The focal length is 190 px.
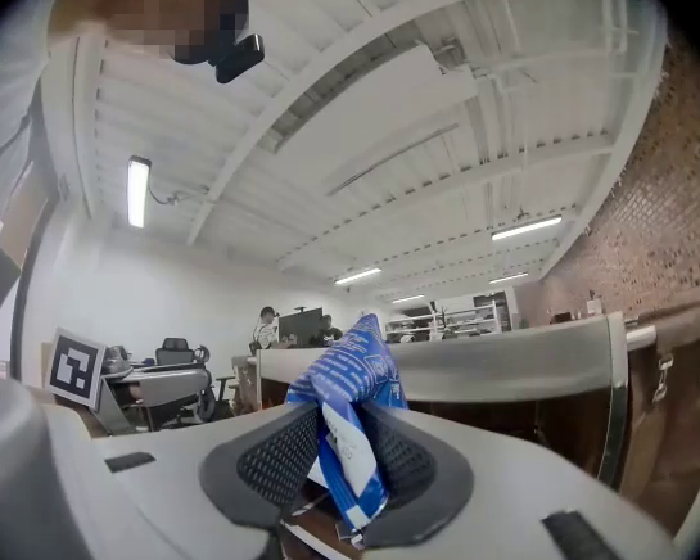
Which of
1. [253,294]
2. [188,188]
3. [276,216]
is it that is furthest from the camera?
[253,294]

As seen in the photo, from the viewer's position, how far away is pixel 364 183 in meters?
2.28

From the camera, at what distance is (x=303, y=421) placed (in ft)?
0.25

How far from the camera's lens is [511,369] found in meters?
0.17

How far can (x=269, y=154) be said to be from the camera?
1.72m

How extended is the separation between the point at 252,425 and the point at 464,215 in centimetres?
371.0

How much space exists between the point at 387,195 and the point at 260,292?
9.475 ft

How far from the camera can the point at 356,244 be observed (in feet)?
12.43

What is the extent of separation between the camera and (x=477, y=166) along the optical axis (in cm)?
200.0

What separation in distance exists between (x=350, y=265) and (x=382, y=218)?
197.1 centimetres

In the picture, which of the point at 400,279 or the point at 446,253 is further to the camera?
the point at 400,279

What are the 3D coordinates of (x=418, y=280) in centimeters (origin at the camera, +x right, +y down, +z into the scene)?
(176.1, 0.1, 488.9)

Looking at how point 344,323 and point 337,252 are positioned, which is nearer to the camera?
point 337,252

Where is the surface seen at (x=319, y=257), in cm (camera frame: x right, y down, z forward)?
(-65.4, -48.4, 409.7)

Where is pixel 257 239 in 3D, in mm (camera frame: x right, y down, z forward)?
(-1614, -735, 3190)

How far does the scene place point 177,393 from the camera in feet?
0.43

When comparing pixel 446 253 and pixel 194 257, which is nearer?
pixel 194 257

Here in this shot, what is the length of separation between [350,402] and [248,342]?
374.2 centimetres

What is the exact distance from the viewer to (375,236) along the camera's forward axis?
355.7 centimetres

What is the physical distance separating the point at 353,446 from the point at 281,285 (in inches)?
168.53

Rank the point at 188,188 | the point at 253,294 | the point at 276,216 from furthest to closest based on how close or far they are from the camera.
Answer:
the point at 253,294
the point at 276,216
the point at 188,188

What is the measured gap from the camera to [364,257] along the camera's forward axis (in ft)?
14.35

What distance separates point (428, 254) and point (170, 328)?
493.7cm
